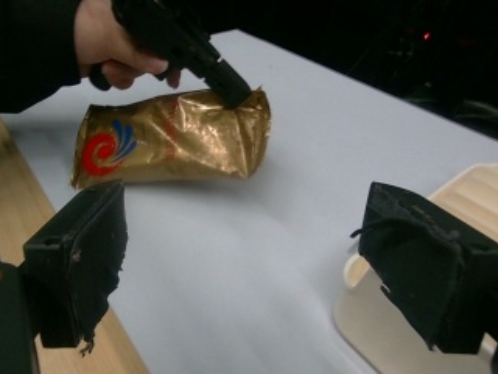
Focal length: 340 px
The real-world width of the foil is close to 7.9 cm.
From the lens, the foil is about 31.3 cm away.
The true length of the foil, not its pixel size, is 18.8 cm.
